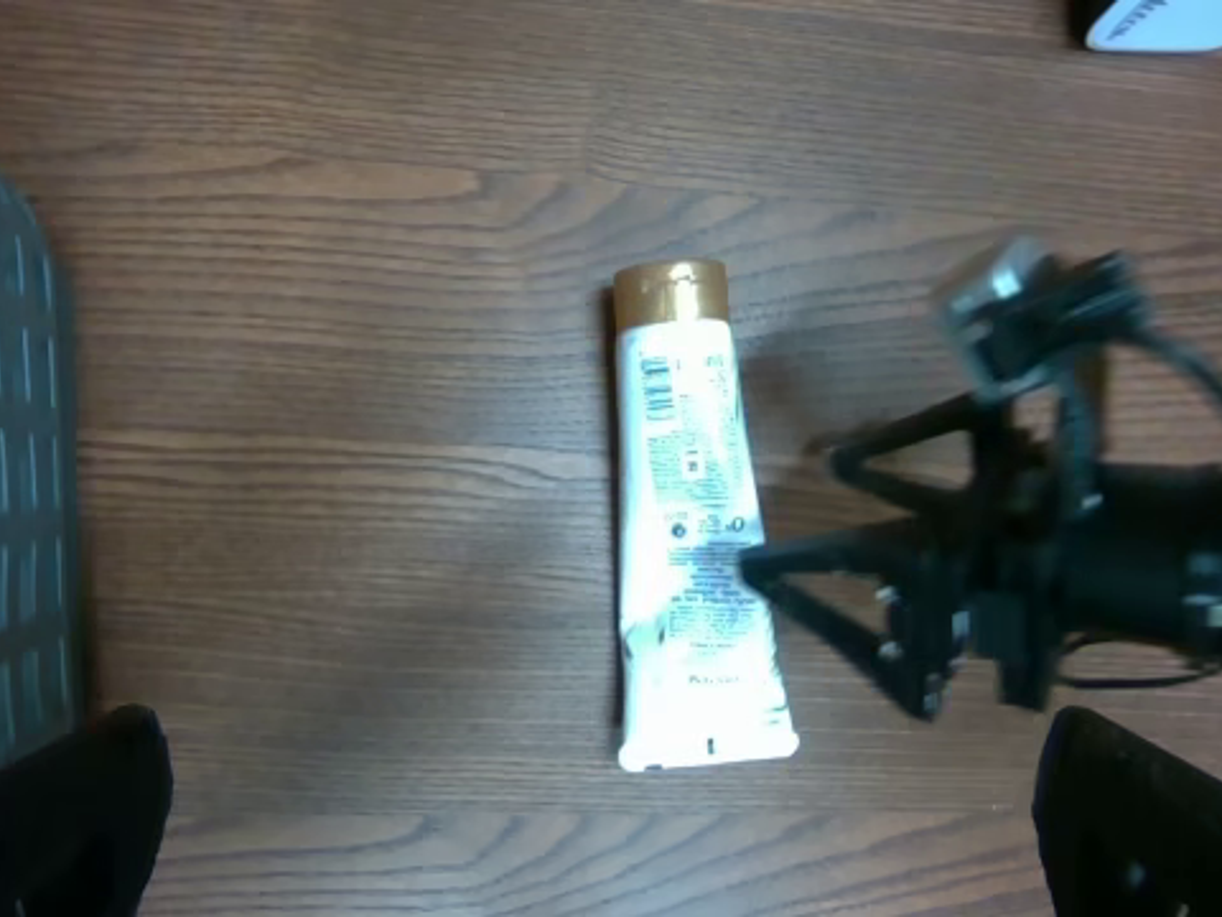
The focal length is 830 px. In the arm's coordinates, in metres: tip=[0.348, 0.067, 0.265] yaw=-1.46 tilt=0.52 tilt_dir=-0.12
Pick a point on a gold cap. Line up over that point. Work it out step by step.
Gold cap: at (668, 291)
Where the gripper would land: (504, 566)
Offset right in the image ≈ 0.062 m
Offset up in the image ≈ 0.113 m
Image right, in the arm's axes = (cos(yaw), sin(yaw)) = (cos(-1.46), sin(-1.46)) = (0.111, -0.994)
Image up, in the arm's axes = (-sin(yaw), cos(yaw)) = (0.994, 0.111)
Move = offset right * image right + offset up * image up = 0.062 * (0.111, -0.994) + 0.113 * (0.994, 0.111) = (0.119, -0.049) m
New position = tip + move = (0.348, 0.067) + (0.119, -0.049) = (0.467, 0.018) m
Length of the move = sqrt(0.119^2 + (-0.049)^2) = 0.129 m
Lined up to begin with (within 0.02 m)? 0.129 >= 0.02, so no
